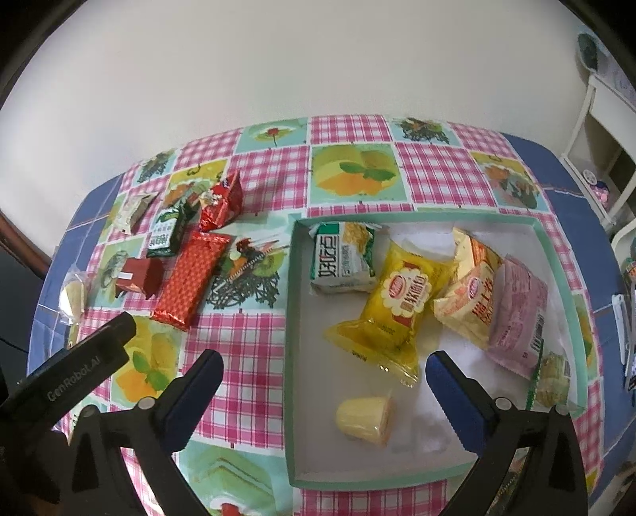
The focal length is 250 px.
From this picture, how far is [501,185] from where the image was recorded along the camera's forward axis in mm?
265

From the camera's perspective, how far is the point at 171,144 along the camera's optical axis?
0.38 m

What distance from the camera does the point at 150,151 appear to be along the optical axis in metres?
0.38

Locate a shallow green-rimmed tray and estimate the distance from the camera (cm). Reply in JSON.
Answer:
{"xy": [292, 330], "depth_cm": 19.6}

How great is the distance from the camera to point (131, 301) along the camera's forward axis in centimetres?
24.8

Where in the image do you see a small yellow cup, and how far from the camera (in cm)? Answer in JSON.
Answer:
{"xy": [364, 415], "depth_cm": 13.9}

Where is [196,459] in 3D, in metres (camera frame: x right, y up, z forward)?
(-0.118, -0.168, 0.161)

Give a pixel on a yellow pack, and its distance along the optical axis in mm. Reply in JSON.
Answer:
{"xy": [392, 302], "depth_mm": 163}

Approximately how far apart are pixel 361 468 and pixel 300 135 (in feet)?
1.40

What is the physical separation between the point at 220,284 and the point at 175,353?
0.298 ft

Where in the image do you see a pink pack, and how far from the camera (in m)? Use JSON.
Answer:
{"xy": [517, 314], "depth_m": 0.159}

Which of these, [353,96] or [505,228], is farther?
[353,96]

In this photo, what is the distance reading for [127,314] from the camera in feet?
0.44

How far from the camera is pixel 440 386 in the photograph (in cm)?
8.8

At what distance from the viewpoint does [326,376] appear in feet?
0.63

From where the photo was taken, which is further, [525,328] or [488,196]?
[488,196]

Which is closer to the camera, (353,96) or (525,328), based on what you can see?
(525,328)

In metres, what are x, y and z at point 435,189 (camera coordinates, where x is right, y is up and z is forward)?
(0.140, 0.113, 0.268)

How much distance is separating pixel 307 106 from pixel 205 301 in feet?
1.15

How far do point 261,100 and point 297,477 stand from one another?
0.50 meters

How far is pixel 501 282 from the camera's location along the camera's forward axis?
0.627ft
